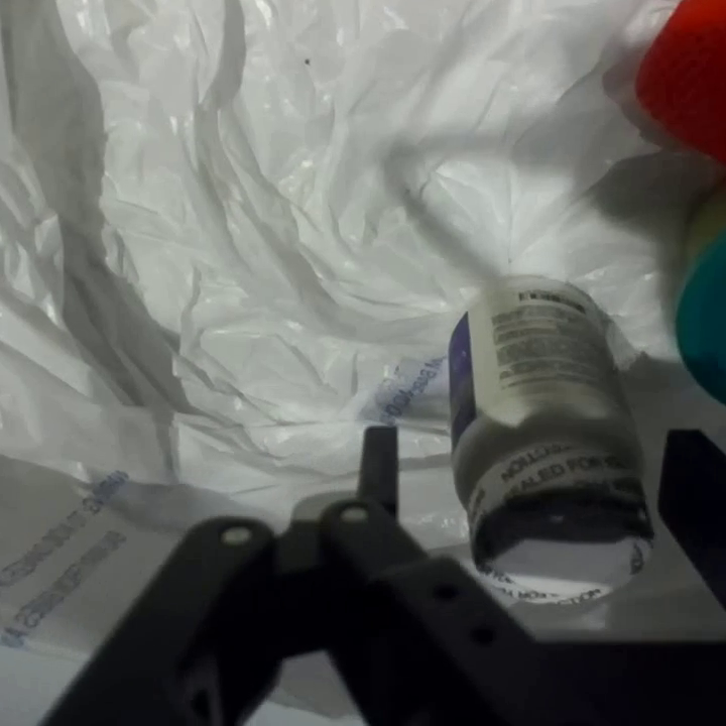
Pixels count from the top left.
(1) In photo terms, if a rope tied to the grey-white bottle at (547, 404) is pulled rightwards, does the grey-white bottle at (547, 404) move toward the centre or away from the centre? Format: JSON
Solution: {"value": "away from the centre"}
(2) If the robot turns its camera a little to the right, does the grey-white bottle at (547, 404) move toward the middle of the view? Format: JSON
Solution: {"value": "yes"}
